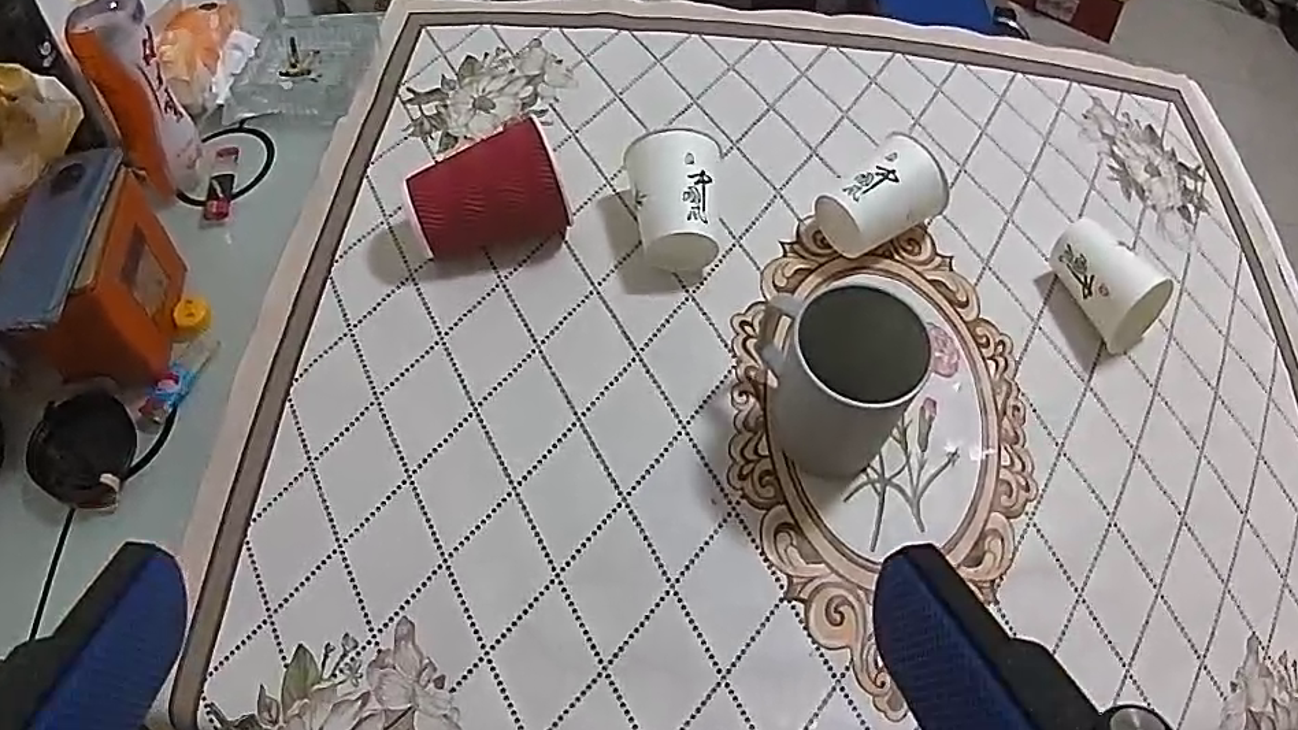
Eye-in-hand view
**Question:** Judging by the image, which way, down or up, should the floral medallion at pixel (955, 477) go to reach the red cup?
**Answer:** up

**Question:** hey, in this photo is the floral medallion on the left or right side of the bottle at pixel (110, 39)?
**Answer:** right

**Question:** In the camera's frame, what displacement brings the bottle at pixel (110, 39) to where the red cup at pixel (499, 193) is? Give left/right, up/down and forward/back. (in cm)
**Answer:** right: 30.1 cm, down: 12.7 cm, forward: 1.3 cm

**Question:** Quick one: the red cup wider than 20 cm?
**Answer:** no

